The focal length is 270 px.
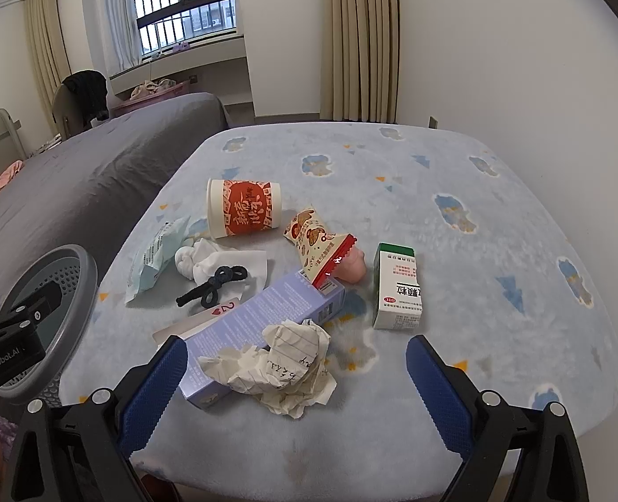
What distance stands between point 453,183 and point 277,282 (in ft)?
1.149

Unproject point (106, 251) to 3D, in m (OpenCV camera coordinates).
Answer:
(-0.477, -0.007, 0.513)

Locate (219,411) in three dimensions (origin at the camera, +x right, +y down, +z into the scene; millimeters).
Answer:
(-69, 123, 176)

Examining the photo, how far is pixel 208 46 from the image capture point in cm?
162.9

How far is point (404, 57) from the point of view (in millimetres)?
1341

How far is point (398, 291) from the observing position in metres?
0.219

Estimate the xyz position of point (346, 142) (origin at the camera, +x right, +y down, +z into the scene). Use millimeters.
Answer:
(77, -219, 515)

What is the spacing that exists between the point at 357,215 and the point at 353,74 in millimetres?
1675

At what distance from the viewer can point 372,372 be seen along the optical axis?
197 mm

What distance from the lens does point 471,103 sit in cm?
76.0

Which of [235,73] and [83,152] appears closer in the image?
[83,152]

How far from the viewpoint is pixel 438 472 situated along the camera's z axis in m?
0.132

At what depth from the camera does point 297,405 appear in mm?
174

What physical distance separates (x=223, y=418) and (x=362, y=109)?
1.961 m

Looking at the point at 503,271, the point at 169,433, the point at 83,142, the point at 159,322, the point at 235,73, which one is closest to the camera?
the point at 169,433

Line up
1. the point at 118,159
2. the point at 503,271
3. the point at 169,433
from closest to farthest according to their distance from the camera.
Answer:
the point at 169,433 < the point at 503,271 < the point at 118,159

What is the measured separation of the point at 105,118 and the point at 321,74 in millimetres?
1623

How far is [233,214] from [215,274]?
7.5cm

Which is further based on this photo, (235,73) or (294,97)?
(235,73)

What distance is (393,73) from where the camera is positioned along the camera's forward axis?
1500 mm

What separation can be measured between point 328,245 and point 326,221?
5.10 inches

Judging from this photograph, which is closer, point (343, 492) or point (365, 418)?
point (343, 492)

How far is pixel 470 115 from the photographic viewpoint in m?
0.787
